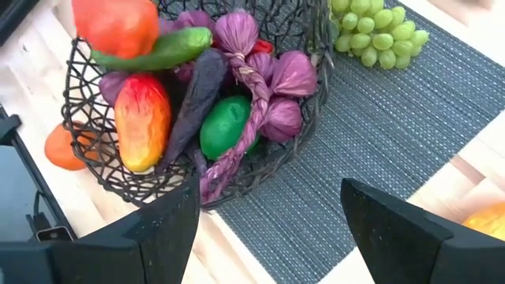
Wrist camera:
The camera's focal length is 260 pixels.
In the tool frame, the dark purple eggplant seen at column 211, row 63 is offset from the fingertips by 50mm to the left, 42mm up and 171mm forward.
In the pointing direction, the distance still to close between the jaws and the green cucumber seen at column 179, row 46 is 195mm.
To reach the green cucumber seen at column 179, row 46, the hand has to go left.
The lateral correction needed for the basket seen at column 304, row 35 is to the right.
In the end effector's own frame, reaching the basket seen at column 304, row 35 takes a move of 51mm to the right, 70mm up and 219mm forward.
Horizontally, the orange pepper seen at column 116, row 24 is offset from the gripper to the left.
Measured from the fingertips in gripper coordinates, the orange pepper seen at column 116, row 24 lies 136mm to the left, 78mm up and 167mm forward.
